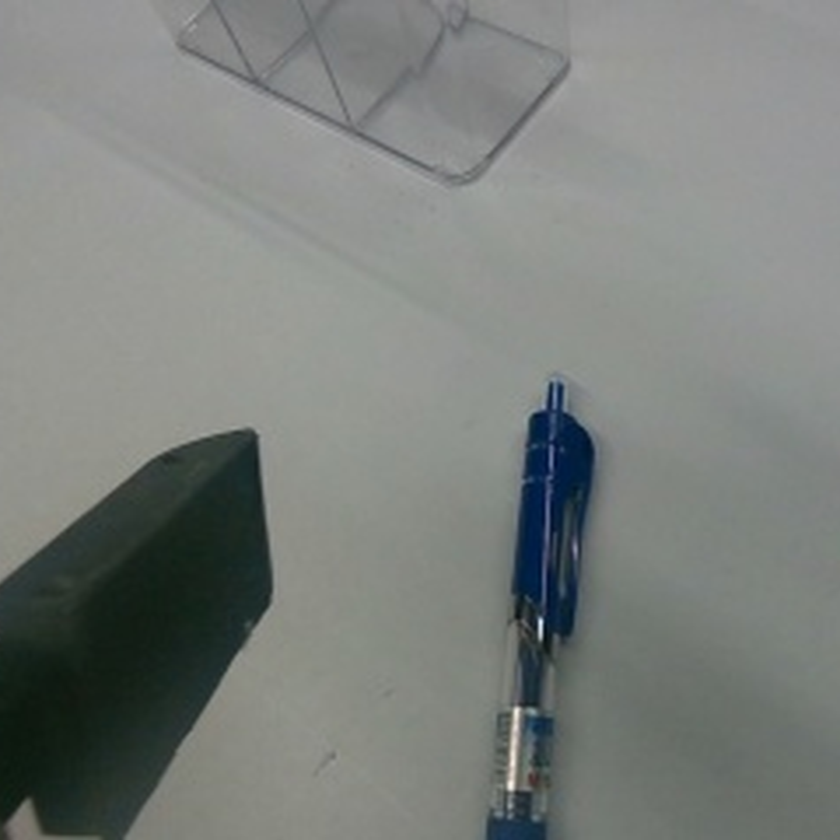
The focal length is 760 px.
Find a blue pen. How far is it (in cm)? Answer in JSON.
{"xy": [561, 446], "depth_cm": 17.6}
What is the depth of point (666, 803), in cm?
15.1
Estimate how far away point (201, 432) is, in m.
0.194
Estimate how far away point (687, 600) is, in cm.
16.6
